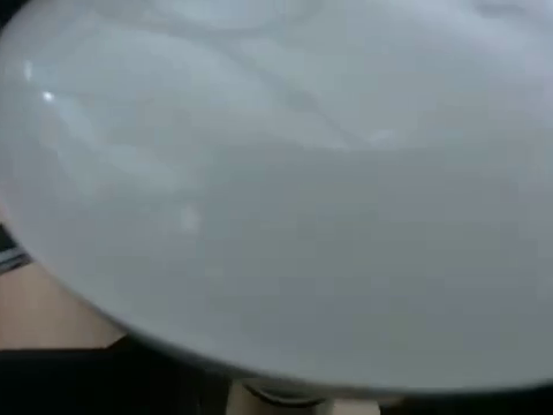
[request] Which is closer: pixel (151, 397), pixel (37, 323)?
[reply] Pixel (151, 397)
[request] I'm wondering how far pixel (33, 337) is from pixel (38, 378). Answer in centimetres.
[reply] 19.3 centimeters
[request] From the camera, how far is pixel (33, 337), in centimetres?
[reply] 18.7 centimeters
